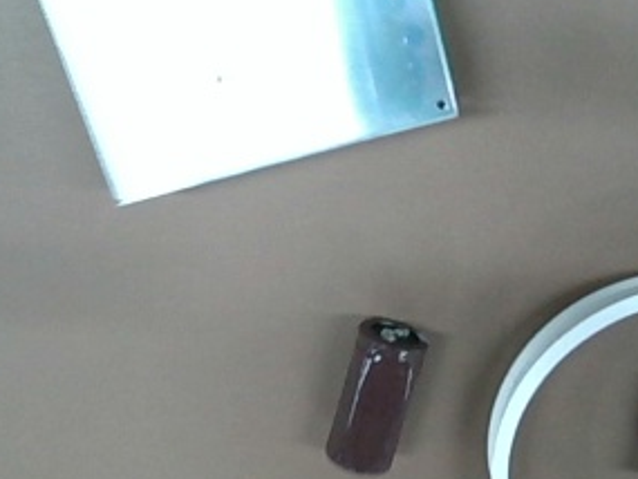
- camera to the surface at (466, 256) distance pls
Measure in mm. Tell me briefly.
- Maybe 359 millimetres.
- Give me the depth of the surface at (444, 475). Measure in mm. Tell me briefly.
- 386 millimetres or so.
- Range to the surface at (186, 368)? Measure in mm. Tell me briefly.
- It's about 388 millimetres away.
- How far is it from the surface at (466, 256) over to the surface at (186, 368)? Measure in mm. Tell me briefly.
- About 133 millimetres.
